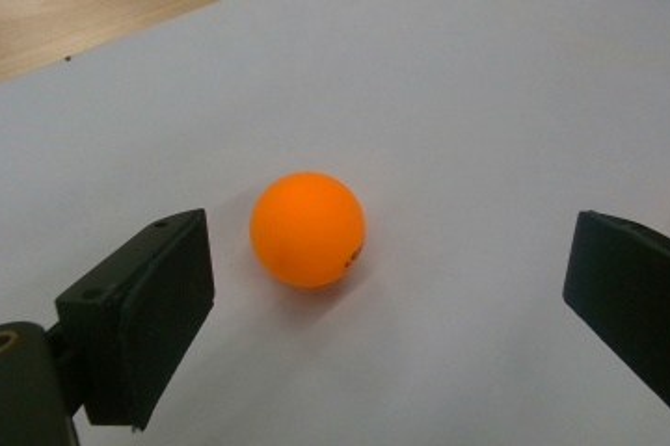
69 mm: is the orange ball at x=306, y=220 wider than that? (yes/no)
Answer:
no
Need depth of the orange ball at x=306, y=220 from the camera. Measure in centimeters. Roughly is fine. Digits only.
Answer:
13
